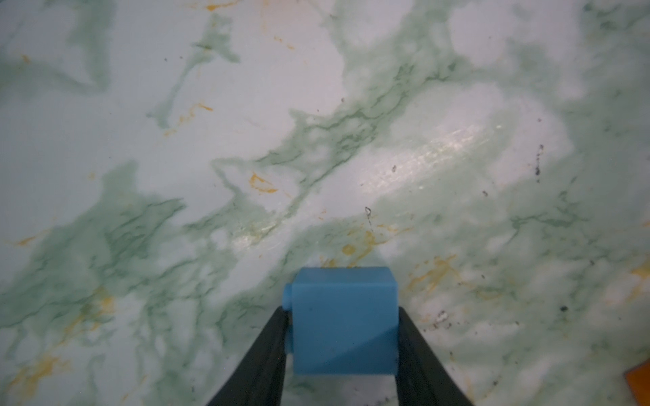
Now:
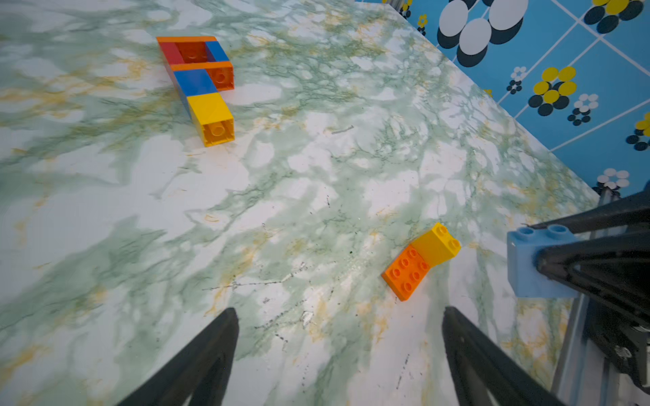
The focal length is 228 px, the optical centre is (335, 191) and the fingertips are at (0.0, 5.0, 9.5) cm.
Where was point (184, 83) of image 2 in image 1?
out of view
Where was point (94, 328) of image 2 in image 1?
[111, 351]
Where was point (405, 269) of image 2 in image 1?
out of view
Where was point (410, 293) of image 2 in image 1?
out of view
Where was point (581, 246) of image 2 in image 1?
out of view
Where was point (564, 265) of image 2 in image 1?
out of view
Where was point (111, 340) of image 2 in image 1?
[135, 373]
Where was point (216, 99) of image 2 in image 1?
out of view
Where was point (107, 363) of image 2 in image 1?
[135, 401]
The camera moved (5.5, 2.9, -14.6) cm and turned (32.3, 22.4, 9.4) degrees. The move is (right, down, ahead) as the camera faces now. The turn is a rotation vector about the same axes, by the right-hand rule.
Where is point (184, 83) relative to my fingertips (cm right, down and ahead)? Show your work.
Match in image 1: out of view, so can't triangulate
Depth by eye ≈ 24.1 cm
Right of the camera ≈ -16.1 cm
Down from the camera ≈ -10.7 cm
From the fingertips = (right, down, depth) − fingertips = (-16.1, -10.7, 24.1) − (0.0, 5.0, 9.5) = (-16.1, -15.7, 14.6) cm
Between the fingers? no
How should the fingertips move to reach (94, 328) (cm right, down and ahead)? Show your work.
Match in image 1: (111, 351)
Lens distortion: small
With the camera's turn undone = (111, 351) rotated by (-32.3, -22.4, -9.4) degrees = (-6270, 7732)
Disparity in y = 7732 − 328 = 7404 px
Pixels from centre = 7732 − 191 = 7541 px
Depth = (focal length × move down − pixels from centre × move ahead) ÷ disparity = (228 × 2.9 − 7541 × (-14.6)) ÷ 7404 = (661.2 − (-110098.6)) ÷ 7404 = 110759.8 ÷ 7404 = 15.0 cm
Right of the camera ≈ -15.9 cm
Down from the camera ≈ 8.5 cm
From the fingertips = (right, down, depth) − fingertips = (-15.9, 8.5, 15.0) − (0.0, 5.0, 9.5) = (-15.9, 3.5, 5.5) cm
Between the fingers? no
